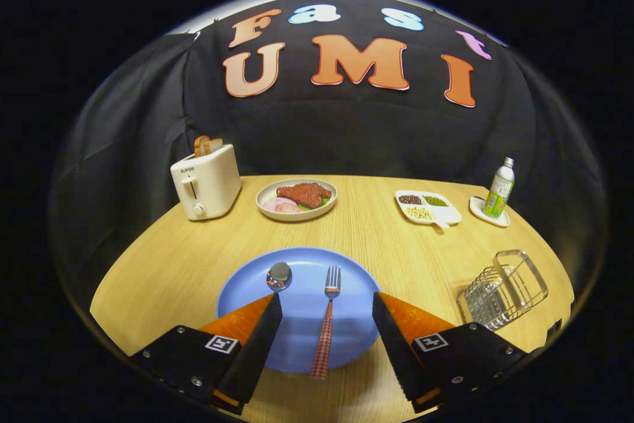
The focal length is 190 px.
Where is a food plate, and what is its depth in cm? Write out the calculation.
Pixel: (266, 194)
Edge pixels: (256, 199), (336, 199)
Span in the image = 336 - 256 = 80 px
True span: about 20.8 cm
Distance from the camera = focal length * true span / span in the image = 190 * 20.8 / 80 = 49.4 cm
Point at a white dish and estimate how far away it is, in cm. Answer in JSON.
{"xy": [477, 201], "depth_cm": 46.4}
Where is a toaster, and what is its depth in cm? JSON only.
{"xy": [206, 175], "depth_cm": 35.0}
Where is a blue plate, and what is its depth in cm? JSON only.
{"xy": [245, 288], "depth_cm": 23.6}
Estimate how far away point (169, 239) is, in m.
0.34
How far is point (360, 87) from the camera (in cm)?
52.9
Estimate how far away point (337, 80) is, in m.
0.52
